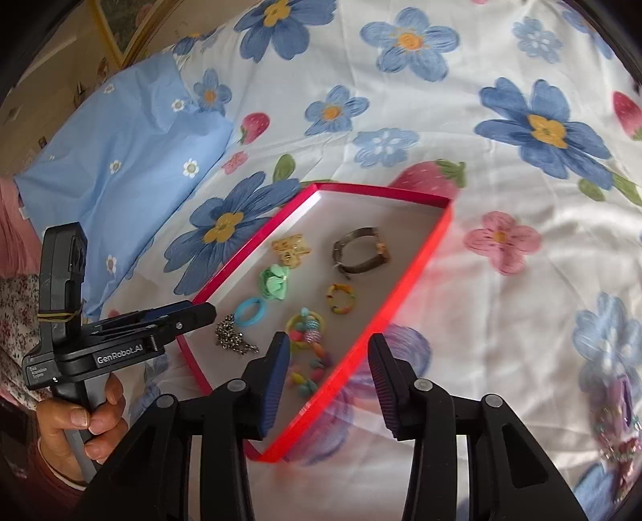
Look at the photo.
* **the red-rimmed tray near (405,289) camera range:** 19 centimetres
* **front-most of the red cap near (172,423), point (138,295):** Not found
